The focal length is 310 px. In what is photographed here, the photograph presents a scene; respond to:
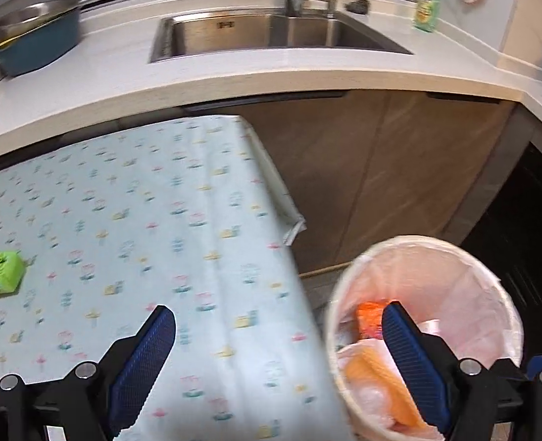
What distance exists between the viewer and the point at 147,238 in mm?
311

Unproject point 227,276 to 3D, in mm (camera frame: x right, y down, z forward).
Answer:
(-41, 53, 286)

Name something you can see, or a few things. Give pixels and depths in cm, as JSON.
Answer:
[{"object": "white-lined trash bin", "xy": [505, 297], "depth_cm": 28.8}, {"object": "floral-cloth table", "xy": [156, 237], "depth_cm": 31.1}, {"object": "sink", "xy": [275, 31], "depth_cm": 81.1}]

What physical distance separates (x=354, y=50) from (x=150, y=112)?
0.416m

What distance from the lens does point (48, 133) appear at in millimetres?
391

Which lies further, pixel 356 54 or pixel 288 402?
pixel 356 54

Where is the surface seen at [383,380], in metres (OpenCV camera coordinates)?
(0.135, 0.194, 0.315)

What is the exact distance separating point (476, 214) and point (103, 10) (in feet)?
4.722

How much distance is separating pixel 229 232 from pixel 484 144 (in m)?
0.859

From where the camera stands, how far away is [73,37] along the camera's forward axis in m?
0.589

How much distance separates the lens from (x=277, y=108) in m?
0.513

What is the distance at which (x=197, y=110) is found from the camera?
46.4 centimetres

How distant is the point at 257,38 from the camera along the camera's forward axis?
2.686 ft

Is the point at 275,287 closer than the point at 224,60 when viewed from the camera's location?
Yes

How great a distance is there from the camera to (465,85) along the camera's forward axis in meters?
0.543

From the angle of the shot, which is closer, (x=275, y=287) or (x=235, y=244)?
(x=275, y=287)

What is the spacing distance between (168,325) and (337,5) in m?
1.095

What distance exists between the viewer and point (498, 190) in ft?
2.645
